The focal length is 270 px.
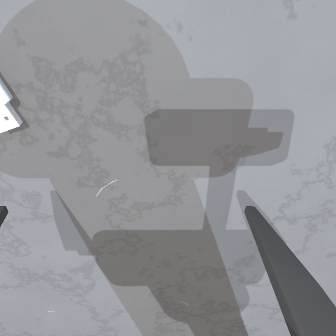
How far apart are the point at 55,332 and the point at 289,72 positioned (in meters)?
0.296

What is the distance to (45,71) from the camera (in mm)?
120

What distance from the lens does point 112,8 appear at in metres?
0.108

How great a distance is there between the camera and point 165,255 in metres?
0.200

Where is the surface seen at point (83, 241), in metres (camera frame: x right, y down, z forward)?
(-0.059, 0.052, 0.187)

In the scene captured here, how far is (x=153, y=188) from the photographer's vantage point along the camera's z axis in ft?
0.536

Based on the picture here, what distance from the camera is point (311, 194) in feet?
0.570

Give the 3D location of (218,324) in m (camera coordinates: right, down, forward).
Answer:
(0.048, 0.150, 0.265)

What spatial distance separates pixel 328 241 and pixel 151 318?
0.165 m

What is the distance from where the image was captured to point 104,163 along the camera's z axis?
15.1 cm

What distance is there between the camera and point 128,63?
0.397 feet

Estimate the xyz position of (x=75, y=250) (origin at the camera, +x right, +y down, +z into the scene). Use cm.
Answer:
(-6.7, 6.0, 19.3)

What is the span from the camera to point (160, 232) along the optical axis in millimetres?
186

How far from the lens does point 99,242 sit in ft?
0.619

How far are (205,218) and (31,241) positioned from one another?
4.78 inches

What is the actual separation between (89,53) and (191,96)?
0.050 m

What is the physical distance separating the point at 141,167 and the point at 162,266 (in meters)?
0.093
